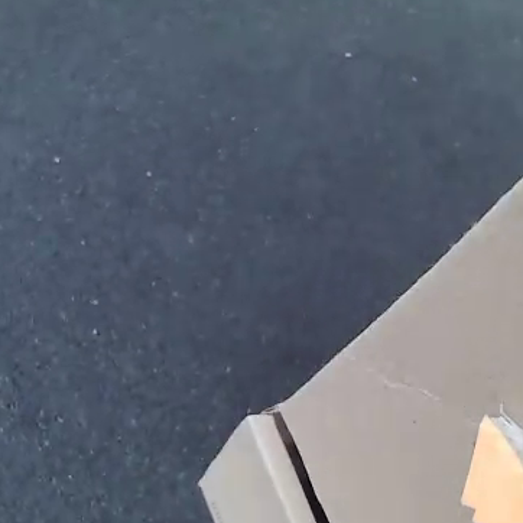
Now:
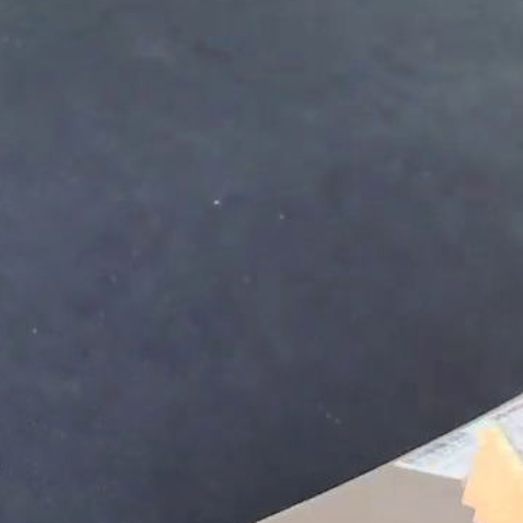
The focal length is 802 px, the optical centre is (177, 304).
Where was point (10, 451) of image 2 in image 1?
[115, 311]
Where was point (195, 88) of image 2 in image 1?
out of view
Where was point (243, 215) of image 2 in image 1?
[374, 73]
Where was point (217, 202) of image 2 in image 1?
[347, 56]
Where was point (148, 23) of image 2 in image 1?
out of view
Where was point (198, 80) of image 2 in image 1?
out of view
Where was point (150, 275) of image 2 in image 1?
[278, 123]
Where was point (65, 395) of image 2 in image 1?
[182, 248]
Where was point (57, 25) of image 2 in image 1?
out of view
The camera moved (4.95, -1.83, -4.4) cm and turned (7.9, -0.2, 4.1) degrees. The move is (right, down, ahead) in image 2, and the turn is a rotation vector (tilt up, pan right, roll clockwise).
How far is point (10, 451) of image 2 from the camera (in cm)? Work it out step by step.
Same point in image 1: (115, 311)
Lens distortion: too large to triangulate
Depth by eye ~ 31.8 cm
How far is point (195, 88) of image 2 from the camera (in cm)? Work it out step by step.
Same point in image 1: out of view, so can't triangulate
Depth by eye ~ 40.8 cm
